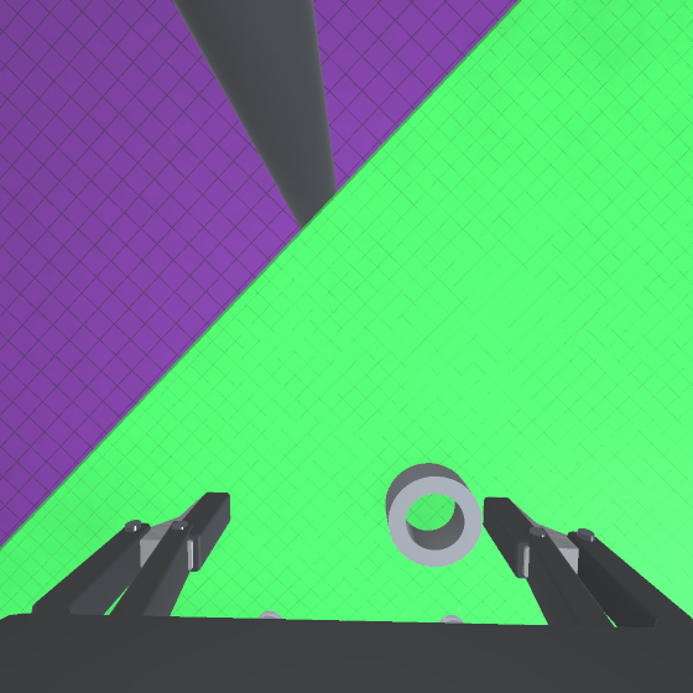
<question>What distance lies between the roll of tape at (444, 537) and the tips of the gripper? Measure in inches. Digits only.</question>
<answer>3.8</answer>
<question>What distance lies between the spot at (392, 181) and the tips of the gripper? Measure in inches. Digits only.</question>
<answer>6.7</answer>
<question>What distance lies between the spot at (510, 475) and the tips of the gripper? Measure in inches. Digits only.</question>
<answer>4.7</answer>
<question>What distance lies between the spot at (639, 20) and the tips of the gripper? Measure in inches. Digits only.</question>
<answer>11.5</answer>
